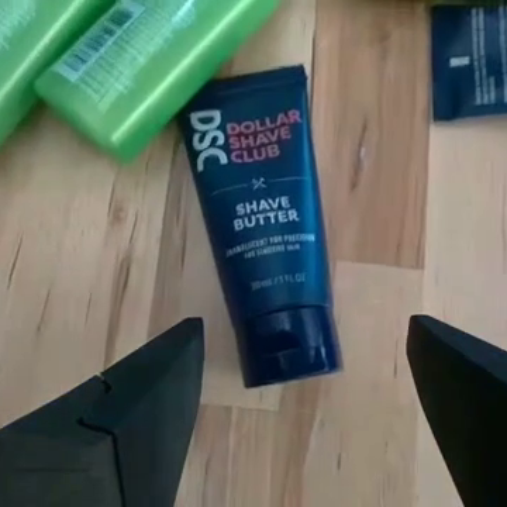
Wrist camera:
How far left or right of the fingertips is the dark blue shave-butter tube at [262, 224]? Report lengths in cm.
Maybe 1.3 centimeters to the left.
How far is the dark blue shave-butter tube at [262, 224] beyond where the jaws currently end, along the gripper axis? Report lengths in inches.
Approximately 1.1 inches.
